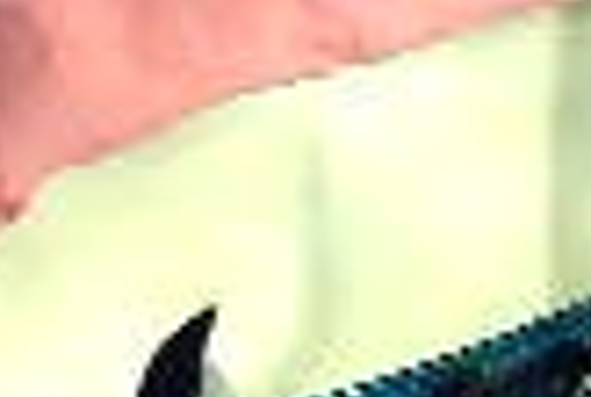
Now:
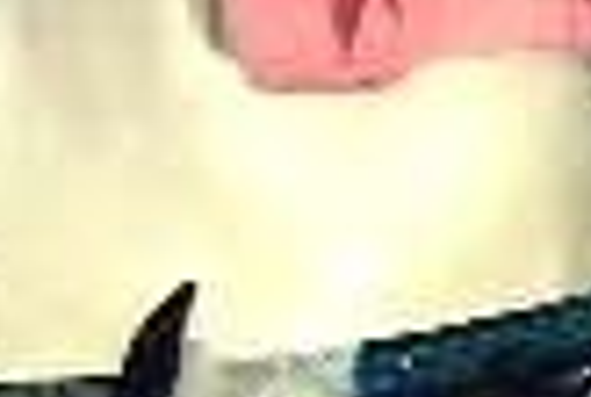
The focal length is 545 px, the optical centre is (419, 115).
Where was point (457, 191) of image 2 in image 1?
[316, 272]
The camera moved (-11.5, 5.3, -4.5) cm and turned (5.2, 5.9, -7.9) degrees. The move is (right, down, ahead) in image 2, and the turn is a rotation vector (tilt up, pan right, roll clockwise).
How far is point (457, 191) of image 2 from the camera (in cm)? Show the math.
Same point in image 1: (316, 272)
Lens distortion: small
Without the rotation = (316, 272) rotated by (-5.2, -5.9, 7.9) degrees = (227, 311)
Shift in x = 227 − 457 = -230 px
Pixels from centre = 227 − 419 = -192 px
Depth = (focal length × move right − pixels from centre × move ahead) ÷ shift = (545 × (-11.5) − (-192) × (-4.5)) ÷ (-230) = (-6267.5 − 864) ÷ (-230) = -7131.5 ÷ (-230) = 31.0 cm
